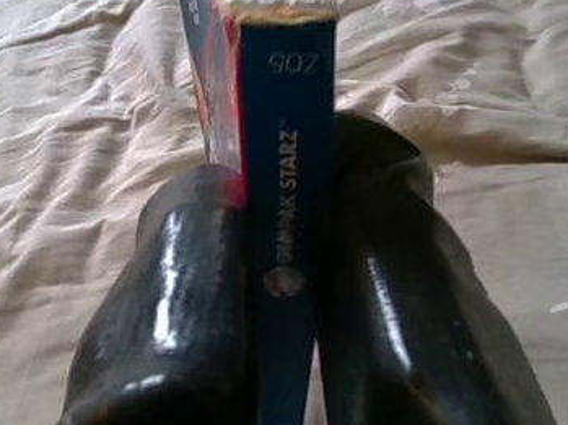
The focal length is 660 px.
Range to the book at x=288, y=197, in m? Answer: 0.074 m
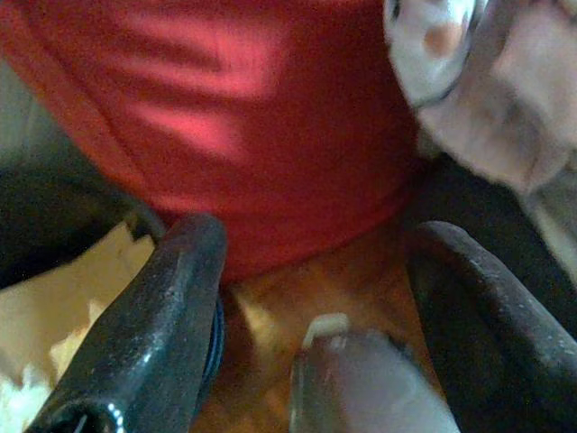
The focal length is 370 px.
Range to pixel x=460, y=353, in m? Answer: 0.073 m
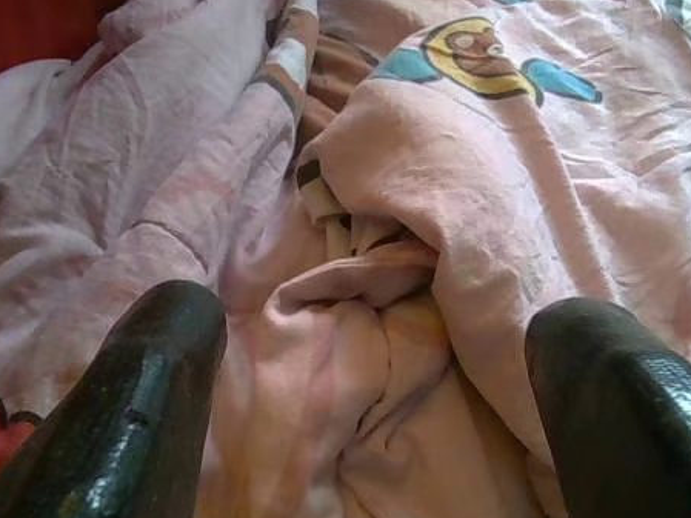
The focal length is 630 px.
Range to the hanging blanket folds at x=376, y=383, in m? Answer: 0.235 m
